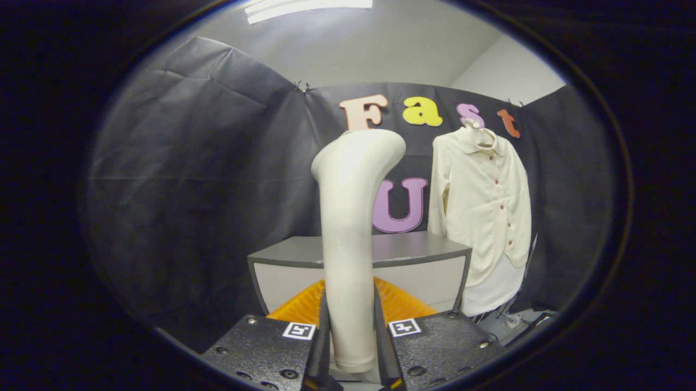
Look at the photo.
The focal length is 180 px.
From where the picture was taken, the cream button-up shirt at (x=484, y=201) is about 45.9 centimetres away.
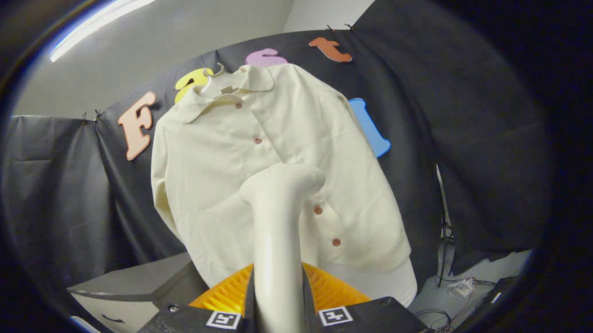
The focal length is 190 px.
From where the picture was taken, point (x=279, y=100) is about 36.9 centimetres away.
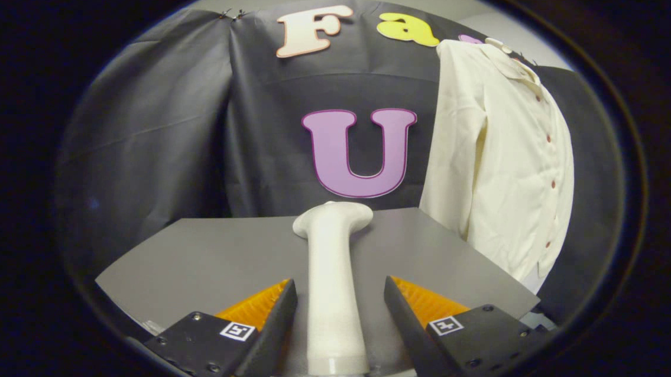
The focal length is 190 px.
From where the picture was taken, point (x=363, y=136) is about 50.9 centimetres away.
